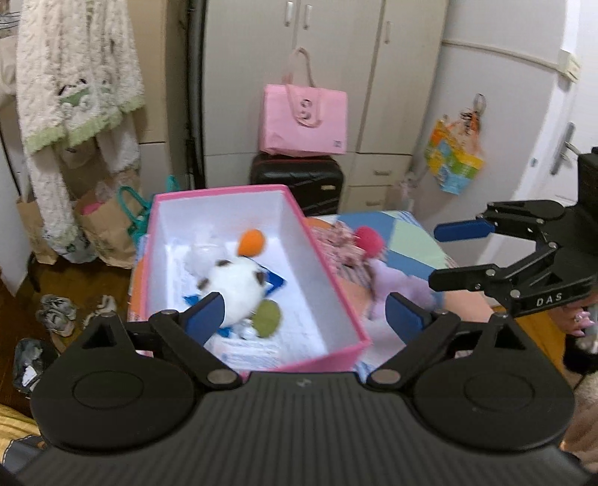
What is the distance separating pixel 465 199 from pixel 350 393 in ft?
3.845

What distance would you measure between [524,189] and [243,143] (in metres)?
1.090

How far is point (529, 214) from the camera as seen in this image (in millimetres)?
186

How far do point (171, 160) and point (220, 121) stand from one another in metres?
0.333

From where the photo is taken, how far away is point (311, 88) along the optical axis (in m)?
0.944

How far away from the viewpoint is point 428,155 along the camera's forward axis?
3.611ft

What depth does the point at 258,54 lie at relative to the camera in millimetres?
862

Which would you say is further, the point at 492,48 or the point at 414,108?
the point at 414,108

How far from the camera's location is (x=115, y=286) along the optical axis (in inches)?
40.58

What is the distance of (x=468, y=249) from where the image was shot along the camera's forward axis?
100.6cm

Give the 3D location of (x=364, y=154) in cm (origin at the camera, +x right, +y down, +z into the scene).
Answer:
(29.5, -36.1, 126.4)

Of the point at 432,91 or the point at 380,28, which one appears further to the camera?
the point at 432,91

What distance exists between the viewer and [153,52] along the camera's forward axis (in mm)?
809

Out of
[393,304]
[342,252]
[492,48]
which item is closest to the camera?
[393,304]

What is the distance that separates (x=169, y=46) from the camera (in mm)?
853

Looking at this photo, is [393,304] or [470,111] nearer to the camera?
[393,304]

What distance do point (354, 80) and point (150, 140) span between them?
2.976 ft

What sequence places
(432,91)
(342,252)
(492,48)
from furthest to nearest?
(432,91) > (492,48) > (342,252)

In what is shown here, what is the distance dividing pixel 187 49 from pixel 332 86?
675 millimetres

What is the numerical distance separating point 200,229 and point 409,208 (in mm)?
1160

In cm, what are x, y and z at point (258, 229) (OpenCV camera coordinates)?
(-7.3, -0.1, 46.6)

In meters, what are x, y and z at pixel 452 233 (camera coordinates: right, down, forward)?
(0.136, 0.002, 0.225)

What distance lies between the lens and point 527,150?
2.192ft
